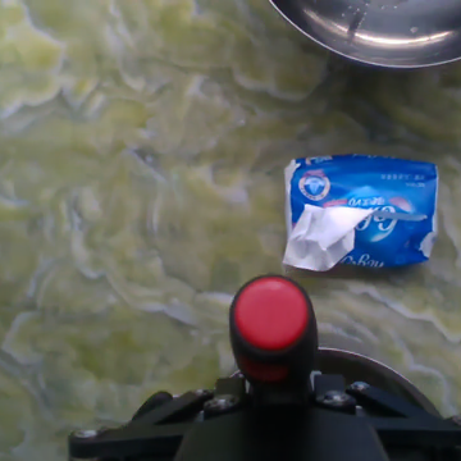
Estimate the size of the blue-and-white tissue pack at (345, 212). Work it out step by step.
True span ~ 14.1 cm
Opposite edges: (286, 211), (434, 215)
Apparent span = sqrt((434 - 286)**2 + (215 - 211)**2) = 148 px
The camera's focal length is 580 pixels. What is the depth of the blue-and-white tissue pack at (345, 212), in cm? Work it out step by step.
Distance = focal length * true span / apparent span = 580 * 14.1 / 148 = 55.3 cm
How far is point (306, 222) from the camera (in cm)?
55.2
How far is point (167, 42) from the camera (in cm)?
61.2
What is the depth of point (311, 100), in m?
0.60
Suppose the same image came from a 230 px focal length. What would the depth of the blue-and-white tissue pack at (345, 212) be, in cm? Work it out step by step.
Distance = focal length * true span / apparent span = 230 * 14.1 / 148 = 21.9 cm
